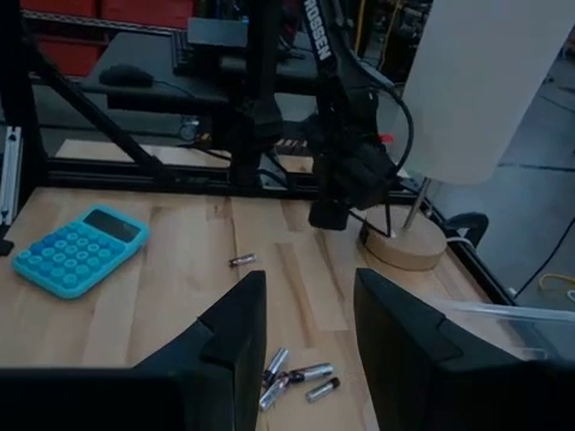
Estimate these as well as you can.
Operator: Which way along the image's horizontal axis does the silver battery at pixel (324, 389) need to go to meet the blue calculator? Choose left or right.
[A] left
[B] right
Robot: A
Operator: If the robot picked up the black-and-silver battery at pixel (304, 375), which horizontal direction would it need to carry it to reach the blue calculator?
[A] left
[B] right
Robot: A
Operator: Do you think the blue calculator is too wide for the gripper fingers if they open to 10 centimeters?
[A] Yes
[B] No
Robot: A
Operator: With the blue calculator as the reference, is the black-and-silver battery at pixel (304, 375) down or up on screen?
[A] up
[B] down
Robot: B
Operator: If the robot picked up the silver battery at pixel (324, 389), which way would it have to carry it in the image to reach the blue calculator, down or up?
[A] down
[B] up
Robot: B
